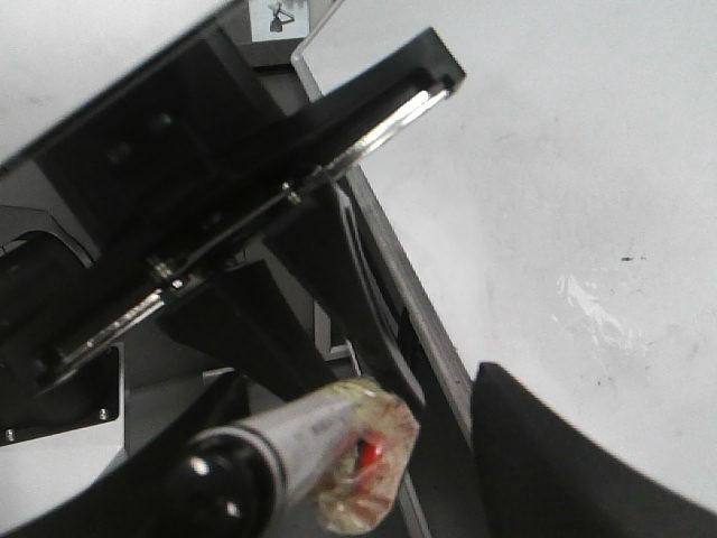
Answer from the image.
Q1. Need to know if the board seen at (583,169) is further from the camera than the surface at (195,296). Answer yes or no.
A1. yes

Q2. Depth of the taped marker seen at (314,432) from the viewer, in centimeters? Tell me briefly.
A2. The camera sees the taped marker seen at (314,432) at a depth of 8.7 cm.

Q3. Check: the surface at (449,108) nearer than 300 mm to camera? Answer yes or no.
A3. no

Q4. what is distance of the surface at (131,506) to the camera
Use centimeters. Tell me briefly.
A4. The surface at (131,506) has a depth from the camera of 6.8 cm.

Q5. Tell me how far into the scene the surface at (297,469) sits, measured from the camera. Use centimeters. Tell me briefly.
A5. The surface at (297,469) is at a depth of 7.8 cm.

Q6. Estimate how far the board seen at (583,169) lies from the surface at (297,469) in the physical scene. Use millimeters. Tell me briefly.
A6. The 3D distance between the surface at (297,469) and the board seen at (583,169) comes to 349 mm.

